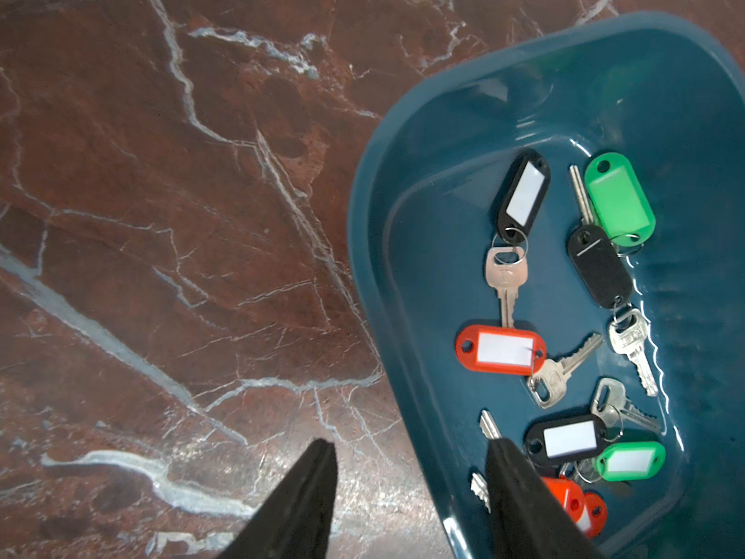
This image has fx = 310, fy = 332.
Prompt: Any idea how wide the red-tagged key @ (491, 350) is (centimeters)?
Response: 2.2 cm

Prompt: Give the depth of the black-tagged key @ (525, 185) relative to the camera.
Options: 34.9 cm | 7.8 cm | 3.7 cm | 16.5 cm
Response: 16.5 cm

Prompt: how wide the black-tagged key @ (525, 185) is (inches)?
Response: 0.9 in

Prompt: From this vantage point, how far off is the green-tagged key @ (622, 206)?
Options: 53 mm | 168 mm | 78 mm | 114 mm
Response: 168 mm

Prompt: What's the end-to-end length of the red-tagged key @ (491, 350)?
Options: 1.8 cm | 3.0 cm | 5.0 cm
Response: 5.0 cm

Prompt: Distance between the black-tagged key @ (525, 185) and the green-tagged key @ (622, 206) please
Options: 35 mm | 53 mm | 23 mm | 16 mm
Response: 53 mm

